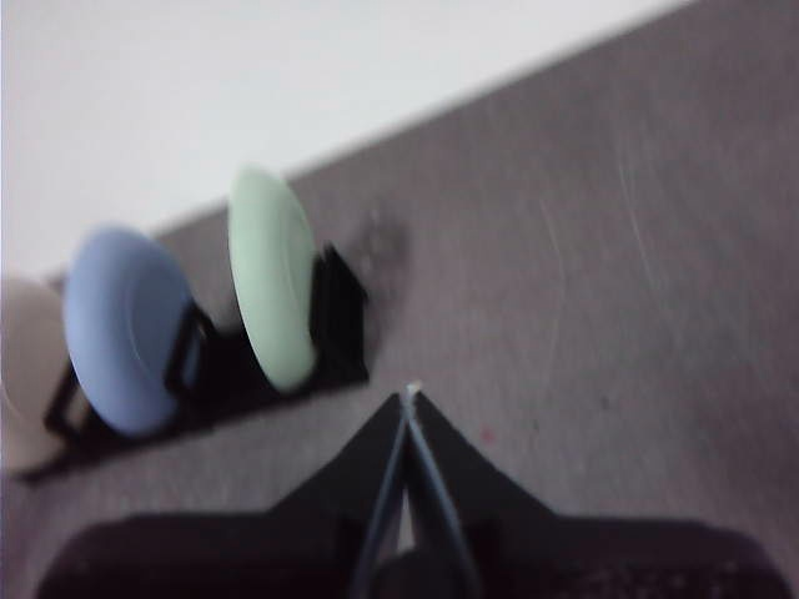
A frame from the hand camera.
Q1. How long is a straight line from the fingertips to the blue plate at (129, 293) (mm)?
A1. 413 mm, roughly.

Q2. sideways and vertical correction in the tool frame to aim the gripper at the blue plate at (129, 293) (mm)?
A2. It's 233 mm left and 96 mm down in the gripper's frame.

